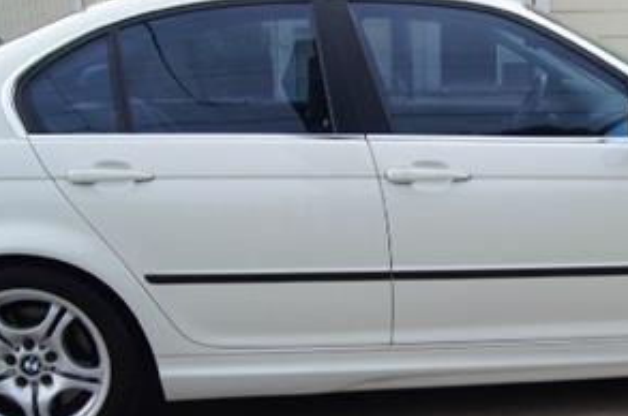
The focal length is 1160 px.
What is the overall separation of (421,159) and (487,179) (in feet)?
0.78

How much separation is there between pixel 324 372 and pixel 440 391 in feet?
2.54

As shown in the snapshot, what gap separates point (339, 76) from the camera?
4.06m

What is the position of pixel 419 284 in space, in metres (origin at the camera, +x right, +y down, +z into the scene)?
(0.36, 0.26, 3.98)

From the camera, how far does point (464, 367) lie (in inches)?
161

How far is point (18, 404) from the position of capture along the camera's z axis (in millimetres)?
4053

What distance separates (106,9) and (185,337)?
119cm

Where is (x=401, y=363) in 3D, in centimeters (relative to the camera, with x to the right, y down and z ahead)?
(31, 55, 407)

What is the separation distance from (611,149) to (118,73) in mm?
1724

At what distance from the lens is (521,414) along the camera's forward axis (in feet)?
14.1

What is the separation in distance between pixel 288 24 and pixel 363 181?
64 centimetres

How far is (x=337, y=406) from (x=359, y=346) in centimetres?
57

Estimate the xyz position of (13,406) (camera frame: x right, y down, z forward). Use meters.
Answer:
(-1.03, 0.69, 4.08)

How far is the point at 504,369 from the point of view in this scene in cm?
409

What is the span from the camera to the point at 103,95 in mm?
4064

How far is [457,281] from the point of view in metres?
3.99

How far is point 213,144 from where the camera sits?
3960mm

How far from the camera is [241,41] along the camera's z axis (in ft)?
13.5
